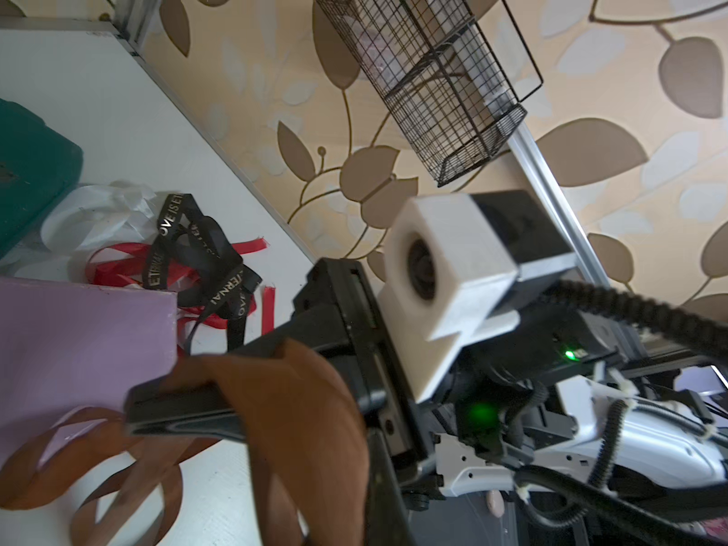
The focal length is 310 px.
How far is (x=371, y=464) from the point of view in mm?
77

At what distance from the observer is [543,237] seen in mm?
84

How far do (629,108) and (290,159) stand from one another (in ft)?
1.776

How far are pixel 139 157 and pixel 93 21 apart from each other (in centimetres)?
24.7

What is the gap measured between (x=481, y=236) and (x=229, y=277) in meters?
0.398

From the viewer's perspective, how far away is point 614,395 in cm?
27.2

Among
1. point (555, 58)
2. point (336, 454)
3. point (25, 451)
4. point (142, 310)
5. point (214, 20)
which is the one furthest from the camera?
point (214, 20)

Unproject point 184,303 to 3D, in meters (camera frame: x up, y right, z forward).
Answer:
(-0.036, -0.229, 0.386)

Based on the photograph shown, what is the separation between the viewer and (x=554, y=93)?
0.432 m

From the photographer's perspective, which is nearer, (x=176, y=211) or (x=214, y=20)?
(x=176, y=211)

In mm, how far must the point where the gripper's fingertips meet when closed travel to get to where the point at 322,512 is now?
33

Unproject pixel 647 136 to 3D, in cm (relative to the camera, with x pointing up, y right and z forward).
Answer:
(17.8, 39.6, 42.9)

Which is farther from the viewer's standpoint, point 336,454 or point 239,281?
point 239,281

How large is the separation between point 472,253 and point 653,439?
346 millimetres

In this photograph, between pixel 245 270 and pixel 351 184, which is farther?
pixel 351 184

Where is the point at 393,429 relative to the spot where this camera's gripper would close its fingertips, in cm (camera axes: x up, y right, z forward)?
(-0.8, 1.2, 2.6)

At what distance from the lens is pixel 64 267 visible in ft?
1.062

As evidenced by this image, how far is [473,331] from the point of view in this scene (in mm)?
92

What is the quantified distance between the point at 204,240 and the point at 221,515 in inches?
12.52

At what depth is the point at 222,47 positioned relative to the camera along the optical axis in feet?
1.736

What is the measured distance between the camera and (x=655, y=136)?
0.426 m

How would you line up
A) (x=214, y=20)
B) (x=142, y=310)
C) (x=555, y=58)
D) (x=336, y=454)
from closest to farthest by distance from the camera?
(x=336, y=454), (x=142, y=310), (x=555, y=58), (x=214, y=20)

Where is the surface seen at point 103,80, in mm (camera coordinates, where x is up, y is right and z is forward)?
(264, -381, 442)

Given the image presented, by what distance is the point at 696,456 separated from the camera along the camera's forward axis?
0.282 meters

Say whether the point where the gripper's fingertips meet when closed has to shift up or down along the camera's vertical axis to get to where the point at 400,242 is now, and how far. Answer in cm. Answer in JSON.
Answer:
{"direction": "up", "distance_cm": 5.9}

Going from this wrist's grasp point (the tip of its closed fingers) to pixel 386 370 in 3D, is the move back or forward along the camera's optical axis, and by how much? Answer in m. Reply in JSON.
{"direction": "forward", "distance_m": 0.035}

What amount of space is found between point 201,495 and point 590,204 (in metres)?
0.657
